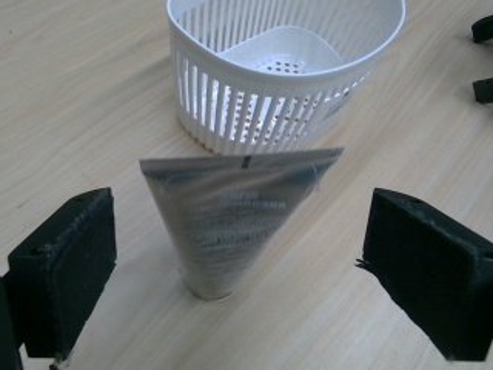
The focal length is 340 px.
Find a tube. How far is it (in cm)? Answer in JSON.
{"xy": [228, 198], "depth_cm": 11.3}
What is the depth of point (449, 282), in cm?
7.0
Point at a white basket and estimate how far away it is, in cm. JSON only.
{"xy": [273, 57], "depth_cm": 32.3}
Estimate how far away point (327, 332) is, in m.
0.214
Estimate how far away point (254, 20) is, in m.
0.280
